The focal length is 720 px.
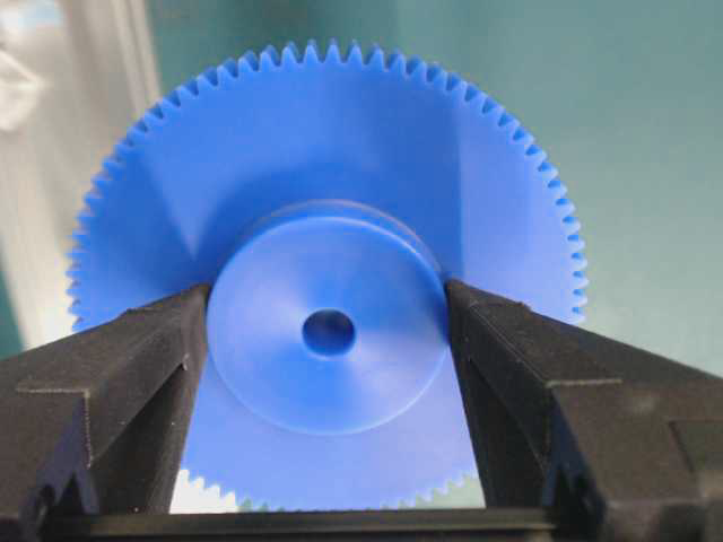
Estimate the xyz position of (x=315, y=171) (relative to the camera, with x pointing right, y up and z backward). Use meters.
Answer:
(-0.007, 0.021, -0.158)

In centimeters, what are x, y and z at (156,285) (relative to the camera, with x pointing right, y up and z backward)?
(-4.5, -0.4, -16.7)

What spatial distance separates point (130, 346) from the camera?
4.70 inches

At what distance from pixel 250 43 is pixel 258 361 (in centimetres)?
14.4

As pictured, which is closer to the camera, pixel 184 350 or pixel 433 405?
pixel 184 350

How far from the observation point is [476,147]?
0.517ft

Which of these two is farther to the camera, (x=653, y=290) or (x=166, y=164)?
(x=653, y=290)

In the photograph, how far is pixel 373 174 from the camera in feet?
0.519

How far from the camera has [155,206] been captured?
0.161 meters

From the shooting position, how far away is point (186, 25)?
10.21 inches

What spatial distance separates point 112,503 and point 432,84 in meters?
0.103

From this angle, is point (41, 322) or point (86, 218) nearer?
point (86, 218)

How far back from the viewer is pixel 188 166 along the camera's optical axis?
0.517ft

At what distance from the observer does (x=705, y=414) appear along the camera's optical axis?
90mm

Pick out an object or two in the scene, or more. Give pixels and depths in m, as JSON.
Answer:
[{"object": "bright blue toothed plastic gear", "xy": [327, 227], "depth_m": 0.151}]

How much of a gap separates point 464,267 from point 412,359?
0.97 inches

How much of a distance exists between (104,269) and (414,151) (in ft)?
0.248

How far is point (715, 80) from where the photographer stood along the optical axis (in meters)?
0.265
